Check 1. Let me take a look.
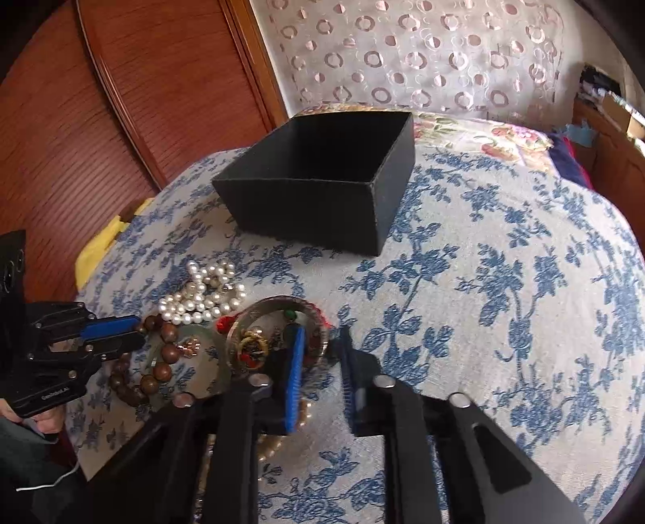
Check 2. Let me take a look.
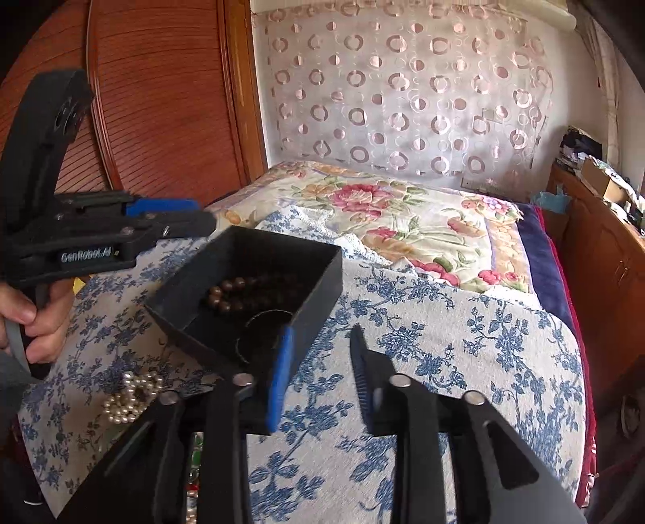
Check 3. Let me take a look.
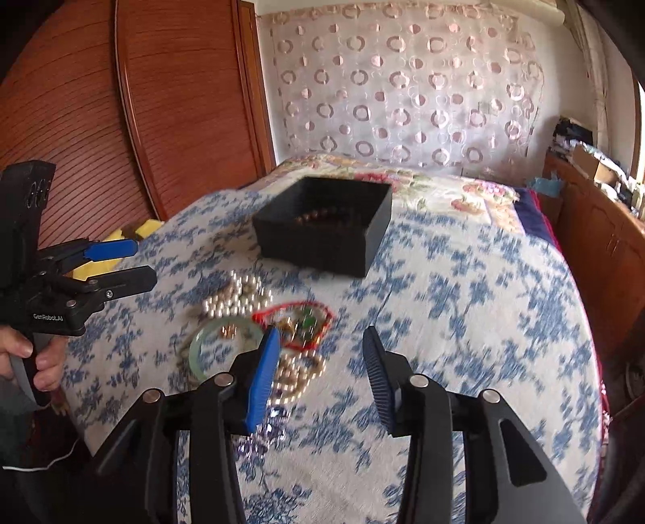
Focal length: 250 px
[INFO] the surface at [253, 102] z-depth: 113.0 cm
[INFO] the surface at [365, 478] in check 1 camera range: 8.3 cm
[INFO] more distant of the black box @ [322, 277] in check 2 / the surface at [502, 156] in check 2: The surface at [502, 156] in check 2
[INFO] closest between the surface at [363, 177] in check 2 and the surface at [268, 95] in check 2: The surface at [363, 177] in check 2
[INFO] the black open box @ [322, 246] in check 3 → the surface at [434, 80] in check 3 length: 198.6 cm
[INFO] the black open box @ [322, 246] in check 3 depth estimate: 24.2 cm
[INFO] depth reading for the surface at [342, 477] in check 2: 11.9 cm
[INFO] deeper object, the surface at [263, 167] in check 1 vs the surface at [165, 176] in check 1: The surface at [165, 176] in check 1
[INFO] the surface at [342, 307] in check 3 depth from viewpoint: 22.7 cm
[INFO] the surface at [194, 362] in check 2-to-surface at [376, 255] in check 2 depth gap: 52.7 cm
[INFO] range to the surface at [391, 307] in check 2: 22.6 cm
